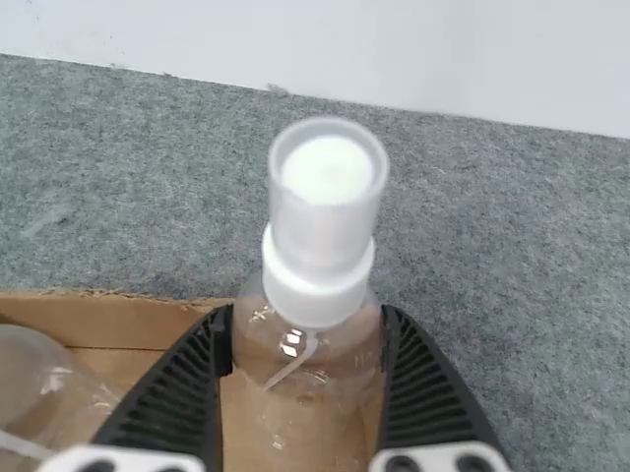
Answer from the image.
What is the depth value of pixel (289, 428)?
143 mm
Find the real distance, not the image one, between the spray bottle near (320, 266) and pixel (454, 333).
155 mm
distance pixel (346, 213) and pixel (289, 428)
98 mm
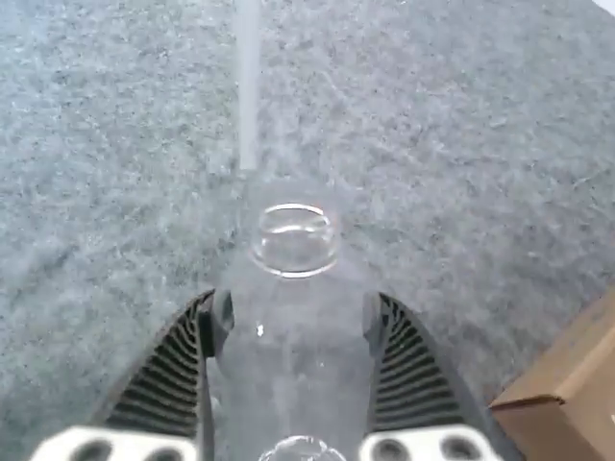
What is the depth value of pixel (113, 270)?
211 mm
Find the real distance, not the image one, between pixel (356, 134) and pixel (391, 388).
190 mm
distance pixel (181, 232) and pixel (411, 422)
166 mm
